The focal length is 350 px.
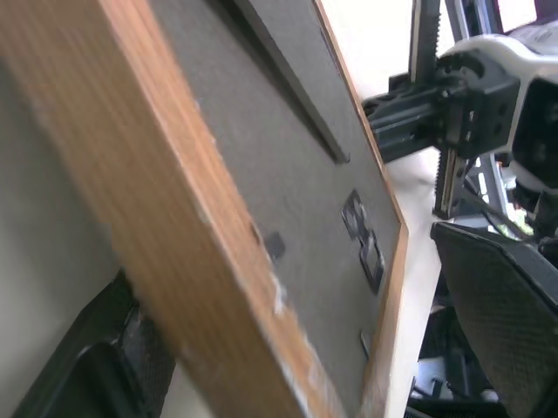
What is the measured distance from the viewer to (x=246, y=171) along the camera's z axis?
2.99 inches

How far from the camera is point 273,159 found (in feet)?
0.29

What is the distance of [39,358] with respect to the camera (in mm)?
69

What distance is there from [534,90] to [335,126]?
101 millimetres

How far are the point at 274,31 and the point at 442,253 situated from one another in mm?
78

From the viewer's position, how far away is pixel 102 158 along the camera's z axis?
0.171 feet

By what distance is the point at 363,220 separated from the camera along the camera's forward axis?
14.0cm

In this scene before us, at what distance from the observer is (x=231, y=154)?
73 mm

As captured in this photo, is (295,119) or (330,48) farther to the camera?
(330,48)

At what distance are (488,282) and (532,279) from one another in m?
0.01

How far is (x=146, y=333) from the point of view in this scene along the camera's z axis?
63 millimetres

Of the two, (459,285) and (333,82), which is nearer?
(459,285)

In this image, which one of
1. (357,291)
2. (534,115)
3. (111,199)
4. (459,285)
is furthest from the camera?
(534,115)

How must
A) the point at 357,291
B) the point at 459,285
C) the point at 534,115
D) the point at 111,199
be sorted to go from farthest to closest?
the point at 534,115 → the point at 357,291 → the point at 459,285 → the point at 111,199

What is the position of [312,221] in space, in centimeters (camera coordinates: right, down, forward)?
(0.9, 0.3, 9.8)

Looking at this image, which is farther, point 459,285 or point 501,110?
point 501,110

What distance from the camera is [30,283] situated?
69 mm

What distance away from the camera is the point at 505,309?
0.221 feet

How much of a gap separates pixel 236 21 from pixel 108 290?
72mm

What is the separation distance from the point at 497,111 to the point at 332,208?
11.1cm

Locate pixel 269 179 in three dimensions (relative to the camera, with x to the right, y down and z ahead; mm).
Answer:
(-2, -7, 84)

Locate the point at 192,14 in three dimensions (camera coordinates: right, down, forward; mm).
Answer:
(-19, -43, 75)

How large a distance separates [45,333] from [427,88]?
0.19 metres
